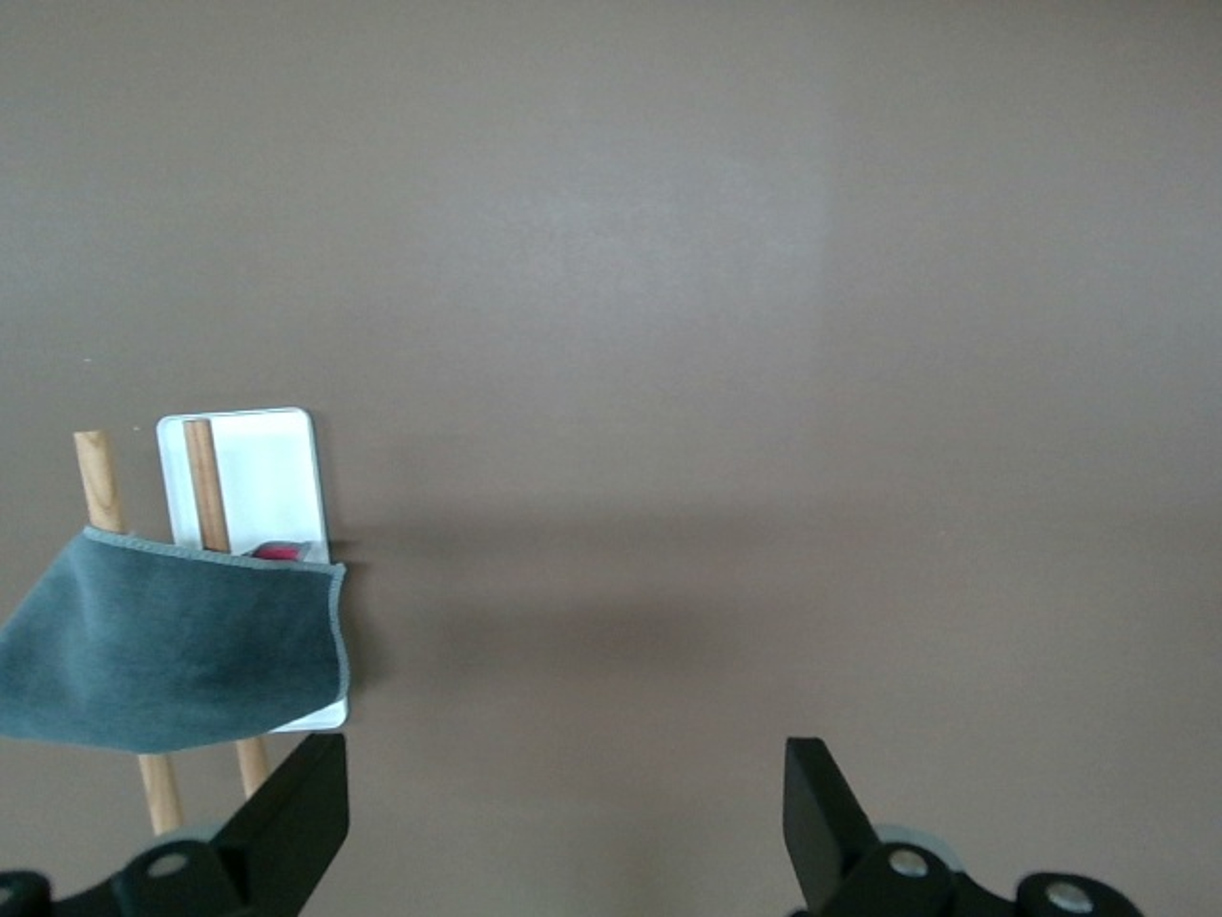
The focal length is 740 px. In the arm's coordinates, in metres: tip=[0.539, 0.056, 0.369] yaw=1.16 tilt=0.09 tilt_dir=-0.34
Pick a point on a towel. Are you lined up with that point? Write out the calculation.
Towel: at (149, 648)
Spot straight below the gripper: (599, 464)
Error right in the image ≈ -0.247 m
Error up in the image ≈ -0.075 m
Image right, in the arm's axes = (cos(yaw), sin(yaw)) = (cos(1.16), sin(1.16)) = (0.399, 0.917)
Image up, in the arm's axes = (-sin(yaw), cos(yaw)) = (-0.917, 0.399)
Move = error right × image right + error up × image up = -0.247 × (0.399, 0.917) + (-0.075) × (-0.917, 0.399) = (-0.030, -0.256) m
Target = tip + move = (0.539, 0.056) + (-0.030, -0.256) = (0.509, -0.200) m
Length of the move = √((-0.030)² + (-0.256)²) = 0.258 m
Lined up (within 0.02 m)? 0.258 ≥ 0.02, so no
